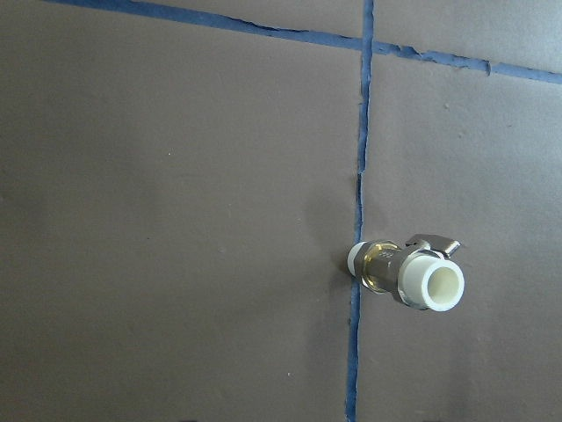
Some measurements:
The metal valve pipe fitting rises 3.9 inches from the work surface.
